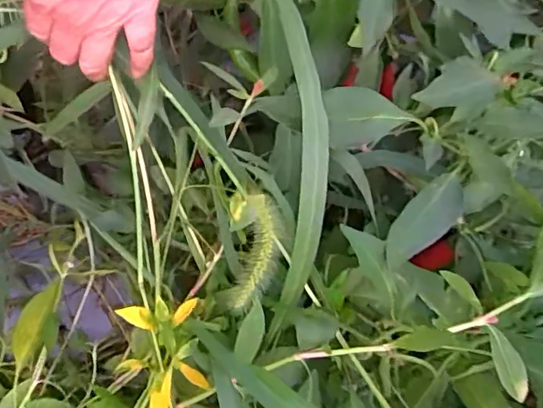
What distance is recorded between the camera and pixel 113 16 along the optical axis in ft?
1.014

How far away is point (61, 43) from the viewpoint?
328mm

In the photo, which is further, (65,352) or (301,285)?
(65,352)

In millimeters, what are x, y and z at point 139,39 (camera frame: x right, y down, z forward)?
(-81, -102, 322)

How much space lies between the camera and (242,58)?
0.485m

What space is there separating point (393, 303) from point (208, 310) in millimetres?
146

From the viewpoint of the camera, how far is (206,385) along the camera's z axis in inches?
15.09

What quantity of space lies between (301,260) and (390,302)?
0.192 ft

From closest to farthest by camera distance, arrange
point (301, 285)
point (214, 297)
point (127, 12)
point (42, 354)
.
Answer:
point (127, 12) < point (301, 285) < point (214, 297) < point (42, 354)

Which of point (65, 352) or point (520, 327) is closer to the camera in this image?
point (520, 327)

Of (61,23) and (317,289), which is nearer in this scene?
(61,23)

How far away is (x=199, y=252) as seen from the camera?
0.424m

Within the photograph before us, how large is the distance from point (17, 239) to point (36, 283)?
6.8 cm

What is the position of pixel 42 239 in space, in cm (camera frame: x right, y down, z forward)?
(-32.9, 5.1, 73.0)

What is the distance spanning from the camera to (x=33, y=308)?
1.672 ft

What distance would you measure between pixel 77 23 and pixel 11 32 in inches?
2.89

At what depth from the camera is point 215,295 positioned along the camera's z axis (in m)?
0.419

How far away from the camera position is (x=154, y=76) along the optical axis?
1.179 feet

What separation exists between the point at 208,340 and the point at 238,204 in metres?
0.098

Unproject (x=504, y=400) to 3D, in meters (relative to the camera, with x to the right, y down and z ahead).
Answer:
(0.149, 0.127, 0.371)

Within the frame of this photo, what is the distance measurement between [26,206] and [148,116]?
472mm

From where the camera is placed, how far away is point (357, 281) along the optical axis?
0.363 m

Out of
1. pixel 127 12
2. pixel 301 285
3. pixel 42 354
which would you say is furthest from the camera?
pixel 42 354
